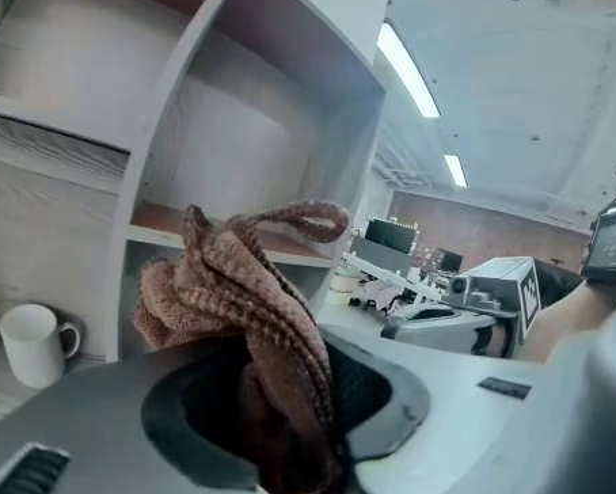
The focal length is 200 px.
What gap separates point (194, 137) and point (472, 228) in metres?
5.228

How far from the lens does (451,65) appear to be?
1407mm

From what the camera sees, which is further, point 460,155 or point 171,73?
point 460,155

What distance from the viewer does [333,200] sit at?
12.08 inches

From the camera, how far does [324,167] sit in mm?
328

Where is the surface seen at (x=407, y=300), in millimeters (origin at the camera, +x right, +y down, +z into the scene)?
(1397, 766, 2756)

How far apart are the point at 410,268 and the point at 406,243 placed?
0.945 ft

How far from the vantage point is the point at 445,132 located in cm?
259.3

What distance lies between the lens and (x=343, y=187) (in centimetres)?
29.5

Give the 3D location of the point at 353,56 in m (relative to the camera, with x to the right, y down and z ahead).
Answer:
(0.067, -0.247, 0.201)

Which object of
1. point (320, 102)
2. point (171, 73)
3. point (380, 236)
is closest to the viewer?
point (171, 73)

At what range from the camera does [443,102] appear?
200.1 centimetres

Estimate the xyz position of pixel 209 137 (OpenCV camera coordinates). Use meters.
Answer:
(-0.136, -0.152, 0.241)

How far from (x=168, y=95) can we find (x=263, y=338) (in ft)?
0.567

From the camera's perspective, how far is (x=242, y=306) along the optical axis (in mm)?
62

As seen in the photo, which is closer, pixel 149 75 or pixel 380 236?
pixel 149 75

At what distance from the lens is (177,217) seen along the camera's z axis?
202mm

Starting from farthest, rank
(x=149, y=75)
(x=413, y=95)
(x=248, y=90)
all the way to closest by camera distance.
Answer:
(x=413, y=95) > (x=248, y=90) > (x=149, y=75)

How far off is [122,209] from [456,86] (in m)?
2.963

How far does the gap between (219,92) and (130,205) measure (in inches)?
8.51

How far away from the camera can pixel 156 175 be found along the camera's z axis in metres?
0.213

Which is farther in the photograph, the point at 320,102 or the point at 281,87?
the point at 320,102

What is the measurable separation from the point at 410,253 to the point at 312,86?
7.454 ft
